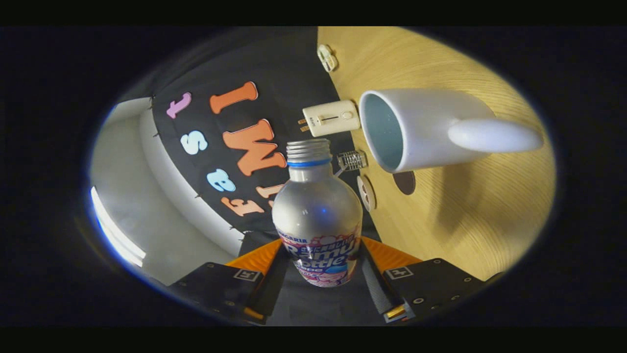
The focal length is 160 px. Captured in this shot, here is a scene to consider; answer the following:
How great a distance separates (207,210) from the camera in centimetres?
136.6

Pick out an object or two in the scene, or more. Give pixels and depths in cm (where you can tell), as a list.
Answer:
- cup (422, 130)
- dark disc (404, 183)
- pale switch box (330, 117): 44.2 cm
- bench (470, 215)
- round disc (367, 193)
- bottle (318, 215): 9.4 cm

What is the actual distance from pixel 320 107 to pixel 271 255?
0.45m

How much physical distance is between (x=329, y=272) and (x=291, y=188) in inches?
3.49

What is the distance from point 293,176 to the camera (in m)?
0.10

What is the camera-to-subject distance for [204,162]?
0.89 m

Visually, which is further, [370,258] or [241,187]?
[241,187]

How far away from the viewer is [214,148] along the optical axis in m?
0.83

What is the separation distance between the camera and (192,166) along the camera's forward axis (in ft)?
2.94

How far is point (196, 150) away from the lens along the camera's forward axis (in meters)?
0.82

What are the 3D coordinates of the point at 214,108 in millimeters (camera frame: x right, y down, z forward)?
(-563, -470, 656)

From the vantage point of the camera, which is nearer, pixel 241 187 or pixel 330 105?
pixel 330 105

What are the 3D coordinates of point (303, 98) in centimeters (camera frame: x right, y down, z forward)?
(-6.7, -47.4, 67.9)

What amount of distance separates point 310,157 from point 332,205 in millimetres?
36

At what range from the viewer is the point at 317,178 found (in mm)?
101

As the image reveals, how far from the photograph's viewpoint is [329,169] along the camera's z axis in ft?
0.34

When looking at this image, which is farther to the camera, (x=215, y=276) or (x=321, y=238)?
(x=321, y=238)

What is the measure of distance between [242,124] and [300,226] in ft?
2.82
